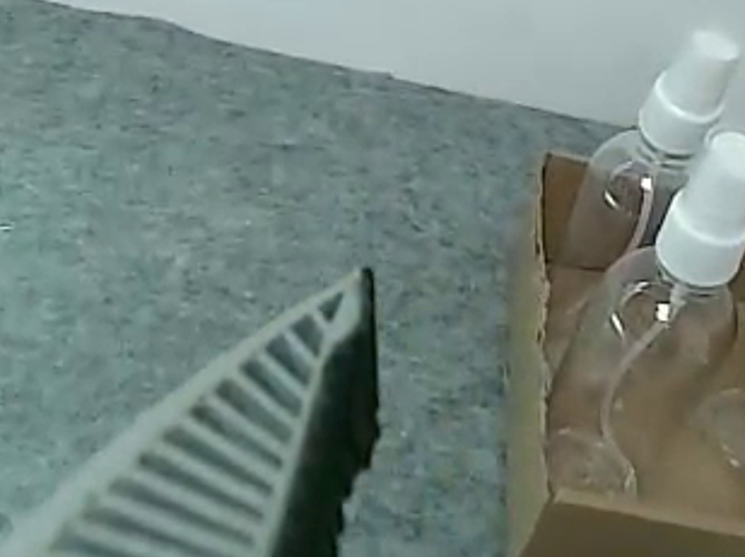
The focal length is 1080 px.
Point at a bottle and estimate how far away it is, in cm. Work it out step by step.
Location: (649, 348)
Edges: (604, 281), (726, 351)
Span in pixels = √((726 - 604)² + (351 - 281)²) = 141 px
True span ≈ 4.0 cm
Distance = focal length · true span / span in pixels = 1080 · 4.0 / 141 = 30.6 cm
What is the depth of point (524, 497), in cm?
32.3
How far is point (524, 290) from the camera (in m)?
0.395
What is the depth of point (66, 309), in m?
0.370
